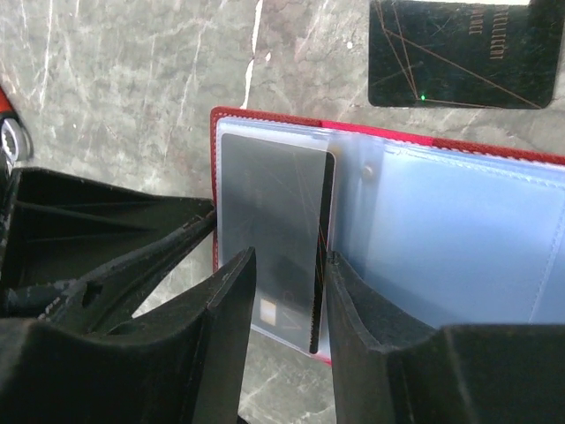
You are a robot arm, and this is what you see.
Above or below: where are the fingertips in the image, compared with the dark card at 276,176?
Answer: below
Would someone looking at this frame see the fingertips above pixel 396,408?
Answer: yes
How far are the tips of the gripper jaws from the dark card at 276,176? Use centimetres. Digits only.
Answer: 3.2
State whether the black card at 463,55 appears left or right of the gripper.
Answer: right
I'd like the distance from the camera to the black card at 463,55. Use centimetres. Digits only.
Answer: 11.0
